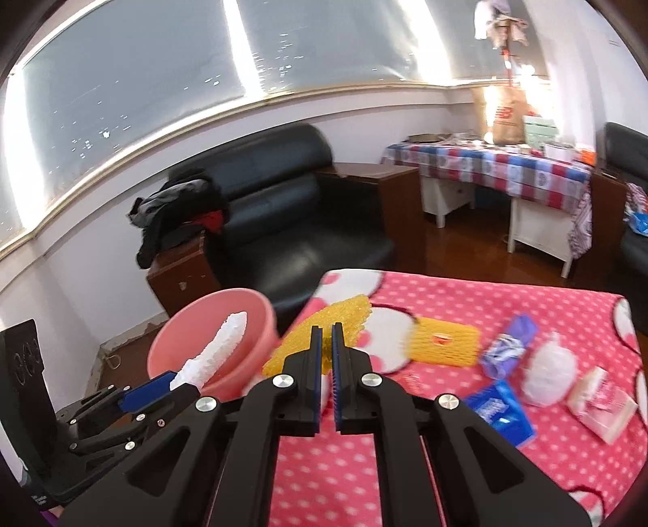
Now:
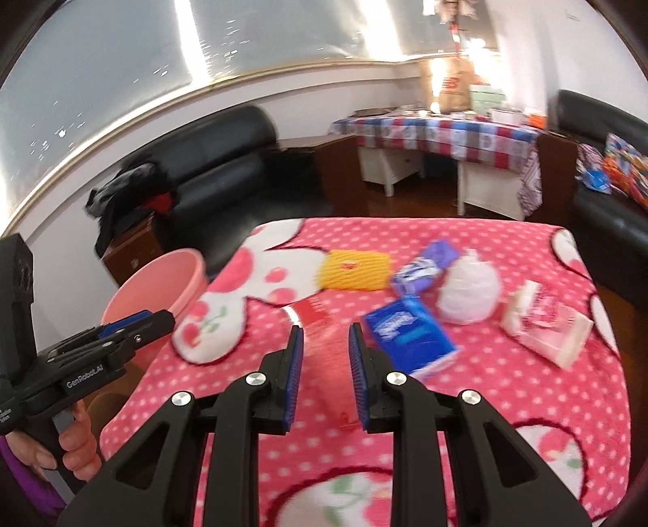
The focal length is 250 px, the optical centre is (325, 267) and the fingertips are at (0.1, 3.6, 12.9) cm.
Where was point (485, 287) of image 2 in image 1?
[566, 376]
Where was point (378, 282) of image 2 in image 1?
[467, 359]
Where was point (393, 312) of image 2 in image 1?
[487, 398]
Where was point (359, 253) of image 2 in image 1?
[449, 325]
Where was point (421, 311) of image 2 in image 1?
[511, 397]
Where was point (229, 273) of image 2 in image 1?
[303, 328]
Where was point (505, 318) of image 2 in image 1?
[571, 398]
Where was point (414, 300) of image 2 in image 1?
[504, 385]
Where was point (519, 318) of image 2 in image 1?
[584, 401]
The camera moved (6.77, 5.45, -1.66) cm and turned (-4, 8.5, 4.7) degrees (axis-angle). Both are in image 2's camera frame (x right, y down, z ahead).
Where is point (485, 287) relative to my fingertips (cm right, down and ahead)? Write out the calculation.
Match in image 1: (566, 376)
Lens distortion: too large to triangulate
Estimated depth ≈ 18.0 cm
Right of the camera ≈ 13.6 cm
Down from the camera ≈ 1.7 cm
Offset = (right, down, depth) − fingertips = (13.6, 1.7, 18.0) − (0.1, 3.6, 12.9) = (13.5, -1.9, 5.1) cm
If I closed now, would that point be between the fingertips? no
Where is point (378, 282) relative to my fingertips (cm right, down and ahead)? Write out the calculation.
Match in image 1: (467, 359)
Lens distortion: too large to triangulate
Estimated depth ≈ 26.5 cm
Right of the camera = (x − centre x) × depth ÷ focal length = (378 − 325) × 26.5 ÷ 250 = 5.6 cm
Down from the camera = (y − centre y) × depth ÷ focal length = (282 − 267) × 26.5 ÷ 250 = 1.6 cm
Offset = (right, down, depth) − fingertips = (5.6, 1.6, 26.5) − (0.1, 3.6, 12.9) = (5.5, -2.0, 13.6) cm
If I closed now, would that point be between the fingertips? no
